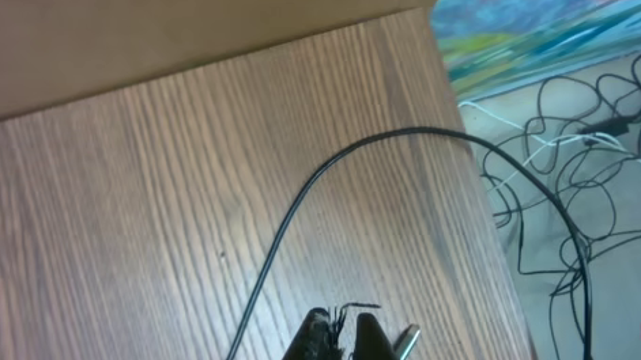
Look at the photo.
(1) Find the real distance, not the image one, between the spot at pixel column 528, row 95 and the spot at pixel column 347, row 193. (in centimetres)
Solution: 100.3 cm.
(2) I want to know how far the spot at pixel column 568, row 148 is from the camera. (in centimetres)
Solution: 114.8 cm.
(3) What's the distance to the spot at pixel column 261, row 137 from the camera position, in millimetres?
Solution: 357 mm.
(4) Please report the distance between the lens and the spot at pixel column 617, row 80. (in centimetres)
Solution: 115.3 cm.
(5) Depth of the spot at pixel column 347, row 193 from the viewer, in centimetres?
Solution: 35.5 cm.
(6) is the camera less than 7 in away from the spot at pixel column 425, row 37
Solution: No.
